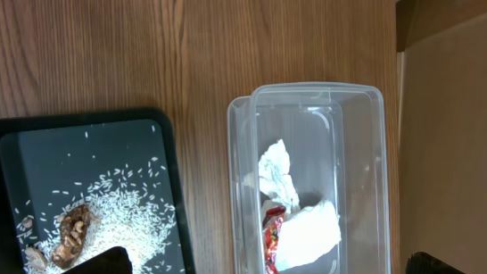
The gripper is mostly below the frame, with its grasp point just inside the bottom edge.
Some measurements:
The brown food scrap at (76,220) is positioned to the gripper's left.
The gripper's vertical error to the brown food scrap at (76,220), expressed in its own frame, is 127 mm down.
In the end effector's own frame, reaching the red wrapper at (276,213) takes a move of 7 mm right, 156 mm down and 240 mm forward.
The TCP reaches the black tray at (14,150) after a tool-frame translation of 277 mm left, 53 mm down and 212 mm forward.
